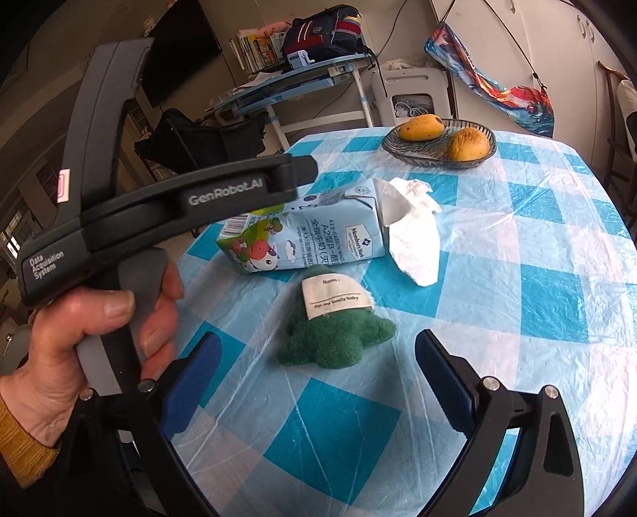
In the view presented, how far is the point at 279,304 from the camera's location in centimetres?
17.1

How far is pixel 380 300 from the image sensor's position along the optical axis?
148 mm

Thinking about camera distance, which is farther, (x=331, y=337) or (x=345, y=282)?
(x=345, y=282)

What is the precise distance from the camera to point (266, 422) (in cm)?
11.4

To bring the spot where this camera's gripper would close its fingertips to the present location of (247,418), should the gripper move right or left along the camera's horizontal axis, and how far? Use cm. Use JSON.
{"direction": "left", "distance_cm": 4.2}

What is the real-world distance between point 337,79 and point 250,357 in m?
1.078

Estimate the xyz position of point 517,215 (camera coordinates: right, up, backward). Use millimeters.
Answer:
(165, 42, -149)

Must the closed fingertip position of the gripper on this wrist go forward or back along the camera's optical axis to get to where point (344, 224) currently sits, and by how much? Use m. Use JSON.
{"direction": "forward", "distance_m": 0.023}

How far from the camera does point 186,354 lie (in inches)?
6.42

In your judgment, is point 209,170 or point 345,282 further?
point 345,282

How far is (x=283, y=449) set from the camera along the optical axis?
0.101 meters

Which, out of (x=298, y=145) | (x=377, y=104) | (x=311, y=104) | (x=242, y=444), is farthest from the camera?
(x=311, y=104)

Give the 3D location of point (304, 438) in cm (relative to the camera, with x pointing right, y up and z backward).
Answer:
(-0.7, -8.8, -10.3)

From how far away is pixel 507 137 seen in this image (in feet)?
0.752

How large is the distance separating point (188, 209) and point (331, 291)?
8.7cm

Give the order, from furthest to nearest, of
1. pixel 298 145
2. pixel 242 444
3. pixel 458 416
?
pixel 298 145 > pixel 242 444 > pixel 458 416

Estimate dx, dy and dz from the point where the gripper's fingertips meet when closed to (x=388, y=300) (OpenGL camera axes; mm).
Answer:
(42, 16, -17)

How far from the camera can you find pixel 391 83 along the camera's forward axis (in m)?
0.831

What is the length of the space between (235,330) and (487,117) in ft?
3.987

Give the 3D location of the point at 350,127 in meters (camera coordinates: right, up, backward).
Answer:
(0.195, 0.829, -1.283)

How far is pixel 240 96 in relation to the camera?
899 millimetres

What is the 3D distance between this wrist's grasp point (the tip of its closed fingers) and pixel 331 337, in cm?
1.6

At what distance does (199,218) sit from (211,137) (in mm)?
963

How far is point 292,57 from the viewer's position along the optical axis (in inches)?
26.99

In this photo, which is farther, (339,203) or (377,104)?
(377,104)

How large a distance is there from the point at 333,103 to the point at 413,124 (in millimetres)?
1223

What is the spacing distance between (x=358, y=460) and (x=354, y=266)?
4.96 inches
